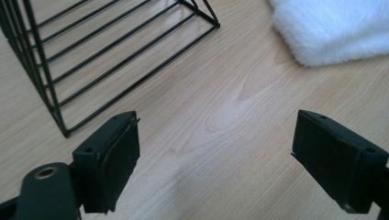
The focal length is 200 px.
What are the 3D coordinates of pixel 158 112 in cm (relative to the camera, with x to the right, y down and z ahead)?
(-3.3, 0.2, 18.3)

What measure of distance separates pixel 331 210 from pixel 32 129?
25.8 centimetres

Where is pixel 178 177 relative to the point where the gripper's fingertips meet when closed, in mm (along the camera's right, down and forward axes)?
(-22, 46, 44)

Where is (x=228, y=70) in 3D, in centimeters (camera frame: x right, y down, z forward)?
(3.4, -3.9, 19.8)

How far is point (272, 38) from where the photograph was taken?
21.2cm

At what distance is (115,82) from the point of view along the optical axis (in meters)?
0.201

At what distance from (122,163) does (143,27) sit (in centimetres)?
19.2

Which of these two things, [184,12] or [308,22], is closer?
[308,22]

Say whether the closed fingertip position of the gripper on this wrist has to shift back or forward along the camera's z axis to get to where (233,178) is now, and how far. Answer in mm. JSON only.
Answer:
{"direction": "forward", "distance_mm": 41}

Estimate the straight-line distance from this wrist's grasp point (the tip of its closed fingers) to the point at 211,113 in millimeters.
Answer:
66

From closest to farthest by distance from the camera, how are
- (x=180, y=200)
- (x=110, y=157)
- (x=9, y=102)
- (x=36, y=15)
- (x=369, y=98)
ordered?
(x=110, y=157) < (x=180, y=200) < (x=369, y=98) < (x=9, y=102) < (x=36, y=15)

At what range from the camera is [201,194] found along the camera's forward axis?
15.1cm

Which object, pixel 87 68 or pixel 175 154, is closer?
pixel 175 154

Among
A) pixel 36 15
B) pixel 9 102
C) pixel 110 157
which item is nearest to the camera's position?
pixel 110 157

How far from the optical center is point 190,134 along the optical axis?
0.172 meters

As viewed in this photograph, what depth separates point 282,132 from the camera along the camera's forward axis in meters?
0.167

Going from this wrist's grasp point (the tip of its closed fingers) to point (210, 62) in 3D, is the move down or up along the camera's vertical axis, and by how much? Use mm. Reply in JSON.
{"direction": "up", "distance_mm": 56}

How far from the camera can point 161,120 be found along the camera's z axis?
7.06 inches

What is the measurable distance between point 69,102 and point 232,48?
173mm

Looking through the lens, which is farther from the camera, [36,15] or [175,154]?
[36,15]

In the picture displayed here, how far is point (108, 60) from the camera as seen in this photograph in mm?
213

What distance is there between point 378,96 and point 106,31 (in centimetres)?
28.5

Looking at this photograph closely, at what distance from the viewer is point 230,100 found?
0.602ft

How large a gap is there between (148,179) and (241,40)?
0.546 feet

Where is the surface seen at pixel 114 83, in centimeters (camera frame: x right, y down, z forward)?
(-8.1, -2.7, 20.0)

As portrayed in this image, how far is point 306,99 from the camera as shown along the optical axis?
0.179 m

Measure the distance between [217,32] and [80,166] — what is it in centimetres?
19.8
